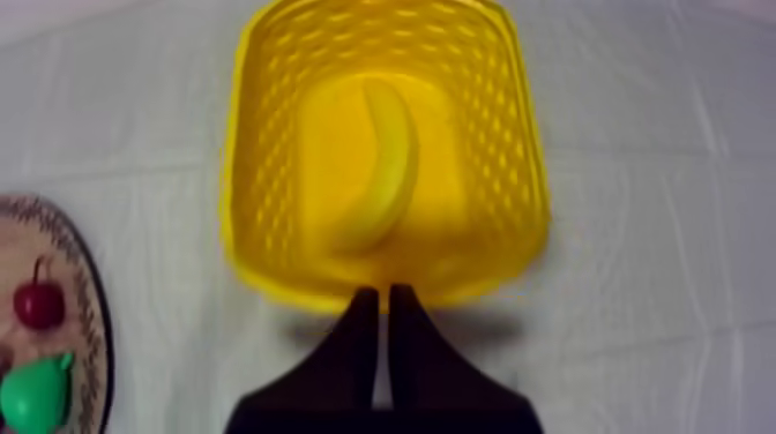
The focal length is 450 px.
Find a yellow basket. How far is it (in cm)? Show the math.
Pixel: (260, 173)
Opposite edges: (224, 156), (542, 156)
Span in the image = 542 - 224 = 318 px
Actual span: about 17.5 cm
Depth = focal length * actual span / span in the image = 450 * 17.5 / 318 = 24.8 cm
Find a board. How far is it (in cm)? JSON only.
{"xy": [92, 300], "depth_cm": 30.7}
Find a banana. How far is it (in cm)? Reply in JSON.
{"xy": [381, 173], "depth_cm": 34.0}
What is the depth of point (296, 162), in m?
0.332
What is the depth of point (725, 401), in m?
0.310
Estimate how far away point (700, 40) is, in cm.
39.2
